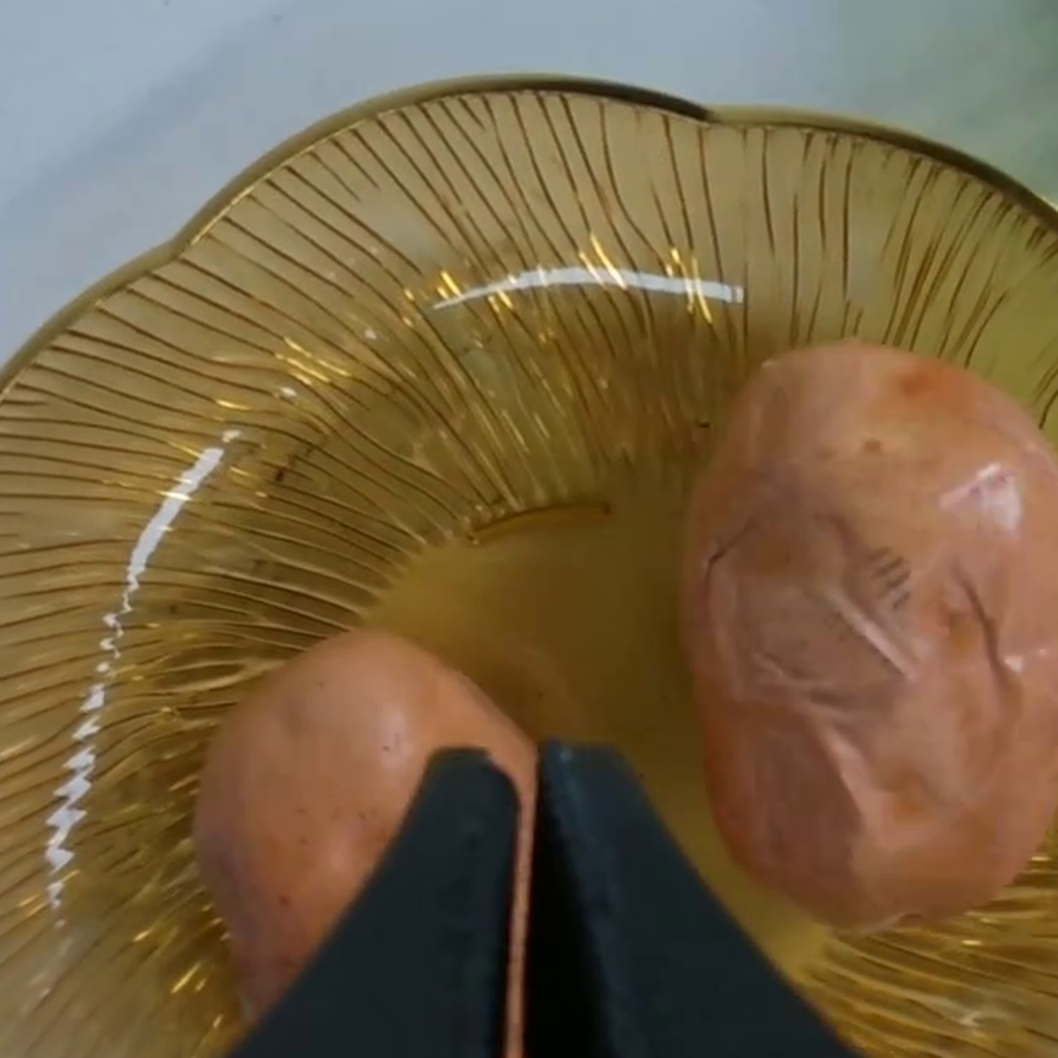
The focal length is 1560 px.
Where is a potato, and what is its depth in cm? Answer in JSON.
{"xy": [889, 608], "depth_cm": 21.6}
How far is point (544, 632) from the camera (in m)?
0.294
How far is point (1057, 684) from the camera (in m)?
0.222
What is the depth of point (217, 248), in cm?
25.7
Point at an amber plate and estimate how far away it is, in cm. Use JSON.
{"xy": [350, 423], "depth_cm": 28.0}
